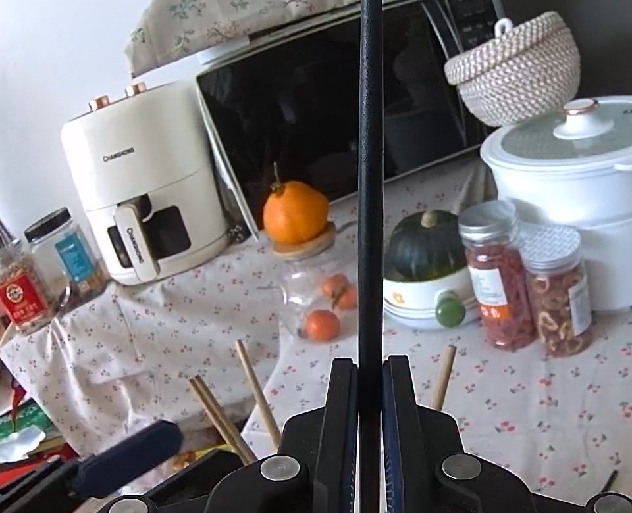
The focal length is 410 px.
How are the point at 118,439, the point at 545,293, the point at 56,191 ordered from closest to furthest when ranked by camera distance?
the point at 545,293, the point at 118,439, the point at 56,191

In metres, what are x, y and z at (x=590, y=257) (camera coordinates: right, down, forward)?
(0.260, 0.003, 0.413)

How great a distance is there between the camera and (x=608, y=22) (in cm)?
61.0

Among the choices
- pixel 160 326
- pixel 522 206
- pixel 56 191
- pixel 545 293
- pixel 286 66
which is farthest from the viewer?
pixel 56 191

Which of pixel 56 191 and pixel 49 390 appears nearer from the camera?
pixel 49 390

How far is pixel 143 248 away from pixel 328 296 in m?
0.28

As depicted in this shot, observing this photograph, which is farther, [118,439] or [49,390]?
[118,439]

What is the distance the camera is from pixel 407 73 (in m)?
0.66

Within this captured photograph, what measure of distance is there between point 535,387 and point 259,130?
48.0cm

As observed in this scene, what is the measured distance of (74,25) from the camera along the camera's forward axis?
846 mm

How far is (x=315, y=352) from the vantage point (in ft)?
1.99

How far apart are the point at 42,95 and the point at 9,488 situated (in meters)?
0.93

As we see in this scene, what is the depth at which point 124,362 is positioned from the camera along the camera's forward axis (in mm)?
758

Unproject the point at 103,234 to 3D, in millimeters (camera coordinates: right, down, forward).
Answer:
(-352, -33, 750)

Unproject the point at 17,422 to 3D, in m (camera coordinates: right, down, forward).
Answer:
(-0.595, 0.326, 0.790)

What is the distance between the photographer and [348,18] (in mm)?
617

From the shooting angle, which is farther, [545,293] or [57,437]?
[57,437]

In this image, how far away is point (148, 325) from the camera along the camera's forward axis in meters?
0.76

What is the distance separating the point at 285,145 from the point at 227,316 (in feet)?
0.96

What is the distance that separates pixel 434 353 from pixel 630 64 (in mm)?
553

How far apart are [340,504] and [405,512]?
0.036 feet

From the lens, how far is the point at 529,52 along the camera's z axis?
18.66 inches

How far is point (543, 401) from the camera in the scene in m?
0.40
